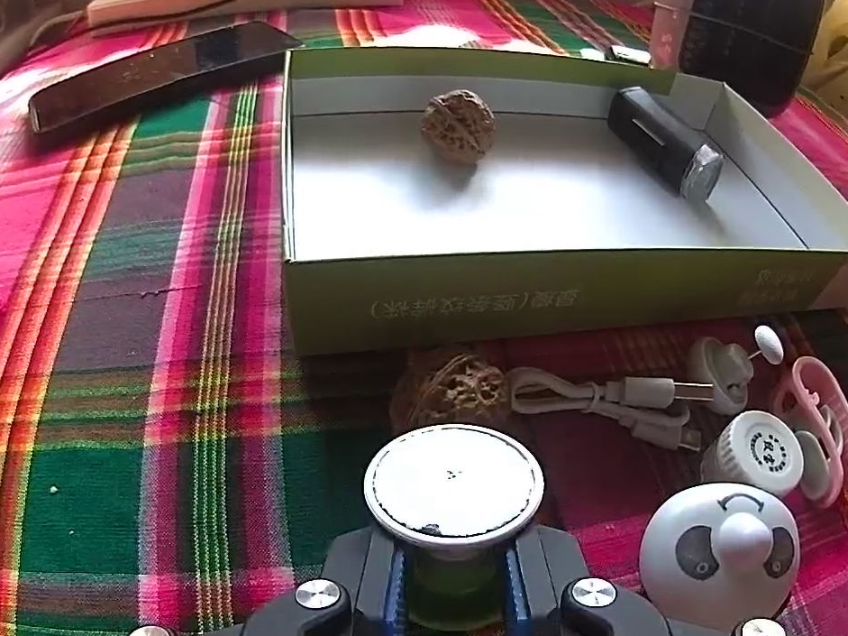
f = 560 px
[request] If the dark phone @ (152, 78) and the white lid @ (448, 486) were packed in a box in reverse order from how the photo shows them, which side would the dark phone be on, left or right?
[reply] right
[request] Subtracting the camera distance of the white lid from that of the dark phone, is the result positive or negative?
[reply] positive
[request] After turning the image 90 degrees clockwise, is the walnut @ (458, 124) above or below the dark phone?
[reply] below
